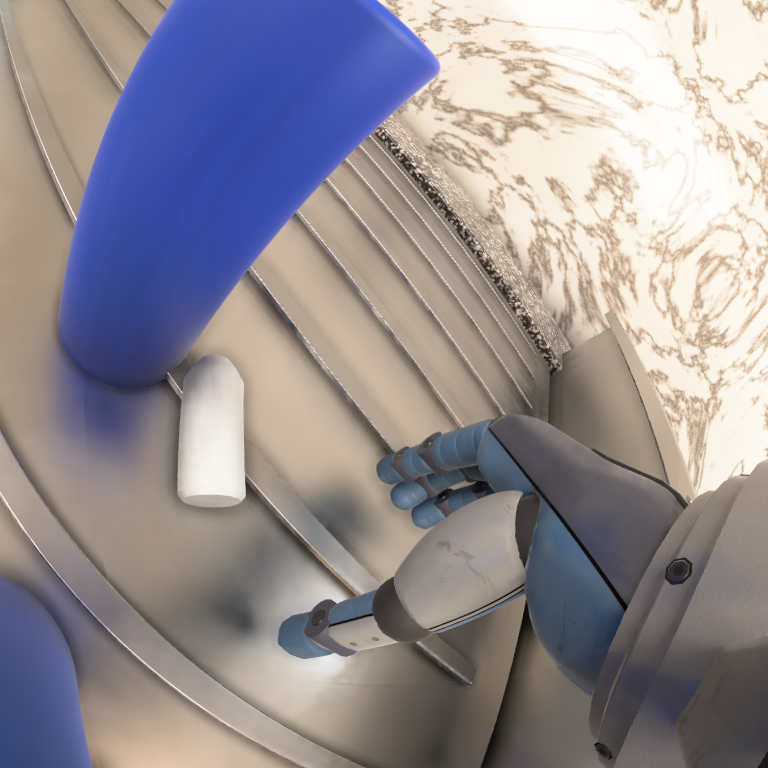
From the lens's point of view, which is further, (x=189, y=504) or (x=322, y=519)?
(x=322, y=519)

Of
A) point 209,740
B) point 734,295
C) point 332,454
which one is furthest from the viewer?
point 734,295

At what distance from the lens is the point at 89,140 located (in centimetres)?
14.0

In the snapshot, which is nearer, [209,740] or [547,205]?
[209,740]

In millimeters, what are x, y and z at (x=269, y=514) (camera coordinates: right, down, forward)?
(-46, 52, 143)

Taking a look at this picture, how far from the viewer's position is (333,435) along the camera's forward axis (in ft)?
0.618

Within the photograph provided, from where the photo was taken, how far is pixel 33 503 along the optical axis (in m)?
0.075

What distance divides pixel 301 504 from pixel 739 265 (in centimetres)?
91.0

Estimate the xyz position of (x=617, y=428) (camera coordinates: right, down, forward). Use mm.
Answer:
(255, 49, 361)

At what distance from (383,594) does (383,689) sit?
98 mm

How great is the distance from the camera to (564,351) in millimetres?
678

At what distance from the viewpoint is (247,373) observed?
16.6 cm

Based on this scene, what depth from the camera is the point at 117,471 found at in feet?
0.347

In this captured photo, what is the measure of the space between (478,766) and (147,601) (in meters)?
0.206

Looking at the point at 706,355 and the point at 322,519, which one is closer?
the point at 322,519

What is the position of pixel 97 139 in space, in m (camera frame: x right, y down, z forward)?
(-0.165, -0.141, 0.144)

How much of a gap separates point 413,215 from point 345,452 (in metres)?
0.355

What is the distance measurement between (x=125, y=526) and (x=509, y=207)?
0.797 metres

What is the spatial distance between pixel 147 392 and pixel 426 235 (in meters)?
0.389

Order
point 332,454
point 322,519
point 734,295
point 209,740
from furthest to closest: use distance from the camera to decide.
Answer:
1. point 734,295
2. point 332,454
3. point 322,519
4. point 209,740

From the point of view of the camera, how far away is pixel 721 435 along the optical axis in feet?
2.238

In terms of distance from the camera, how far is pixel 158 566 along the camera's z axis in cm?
10.1

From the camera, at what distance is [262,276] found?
0.192 meters
